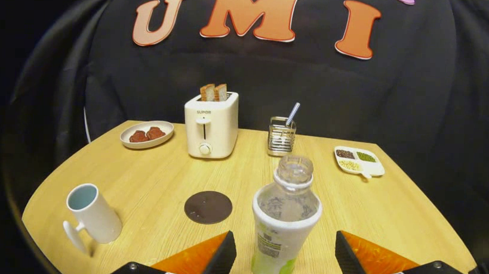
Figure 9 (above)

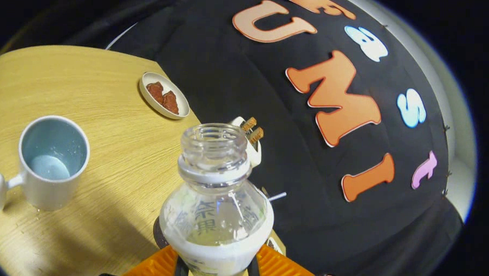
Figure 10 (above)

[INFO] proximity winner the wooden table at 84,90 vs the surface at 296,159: the wooden table at 84,90
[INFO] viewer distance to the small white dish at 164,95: 22.0 in
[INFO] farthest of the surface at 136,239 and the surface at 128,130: the surface at 128,130
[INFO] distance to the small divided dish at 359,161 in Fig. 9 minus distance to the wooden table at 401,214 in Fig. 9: 8.4 in
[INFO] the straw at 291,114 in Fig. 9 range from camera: 23.7 in
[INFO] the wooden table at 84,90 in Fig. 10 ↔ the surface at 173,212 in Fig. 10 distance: 16.7 in
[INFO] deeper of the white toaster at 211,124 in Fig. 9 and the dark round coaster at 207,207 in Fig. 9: the white toaster
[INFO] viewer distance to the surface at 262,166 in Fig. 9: 20.4 in
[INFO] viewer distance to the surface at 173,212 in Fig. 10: 3.0 in
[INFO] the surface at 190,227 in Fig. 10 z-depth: 2.8 in
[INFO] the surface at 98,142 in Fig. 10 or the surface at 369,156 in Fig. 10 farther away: the surface at 369,156 in Fig. 10
